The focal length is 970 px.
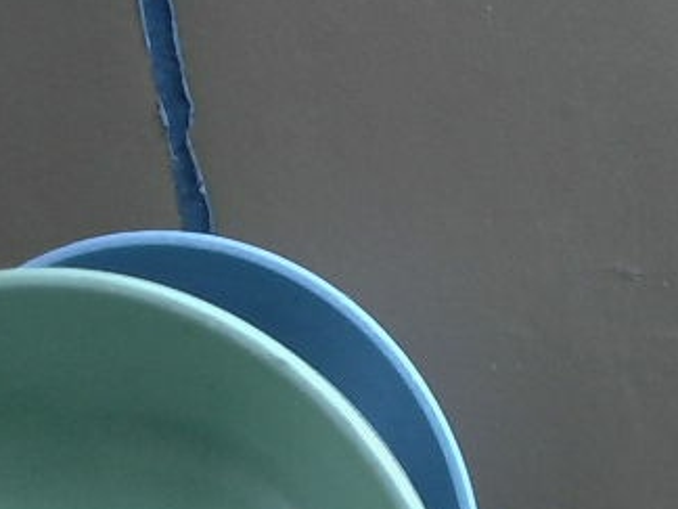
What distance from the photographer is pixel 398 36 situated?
25.6 cm

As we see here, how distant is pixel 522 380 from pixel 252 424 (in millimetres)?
89

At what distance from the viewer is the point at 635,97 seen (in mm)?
245

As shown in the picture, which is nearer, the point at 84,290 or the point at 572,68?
the point at 84,290

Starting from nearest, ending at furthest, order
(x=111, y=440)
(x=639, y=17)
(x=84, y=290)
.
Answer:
(x=84, y=290) → (x=111, y=440) → (x=639, y=17)

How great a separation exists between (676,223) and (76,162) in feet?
0.54

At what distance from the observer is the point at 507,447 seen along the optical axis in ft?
0.83

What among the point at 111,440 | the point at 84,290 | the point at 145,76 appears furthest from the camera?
the point at 145,76

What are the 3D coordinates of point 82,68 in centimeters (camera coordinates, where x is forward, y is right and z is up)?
(27.3, -7.2, 5.3)

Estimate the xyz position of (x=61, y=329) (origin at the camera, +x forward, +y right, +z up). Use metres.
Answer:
(0.181, -0.050, -0.014)

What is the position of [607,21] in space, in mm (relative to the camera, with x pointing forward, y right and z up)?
(245, 70, 60)

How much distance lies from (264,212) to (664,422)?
4.60 inches

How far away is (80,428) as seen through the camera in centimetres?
19.5

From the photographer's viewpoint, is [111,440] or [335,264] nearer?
[111,440]

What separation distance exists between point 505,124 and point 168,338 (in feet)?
0.37

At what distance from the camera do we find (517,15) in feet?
0.82

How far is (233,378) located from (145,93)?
0.374ft

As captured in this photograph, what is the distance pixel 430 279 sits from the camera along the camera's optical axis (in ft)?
0.84

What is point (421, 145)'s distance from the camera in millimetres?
256

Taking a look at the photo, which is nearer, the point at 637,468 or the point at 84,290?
the point at 84,290

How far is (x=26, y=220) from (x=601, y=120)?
6.33 inches

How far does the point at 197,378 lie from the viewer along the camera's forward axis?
0.613 feet

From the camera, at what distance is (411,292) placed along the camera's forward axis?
0.26m
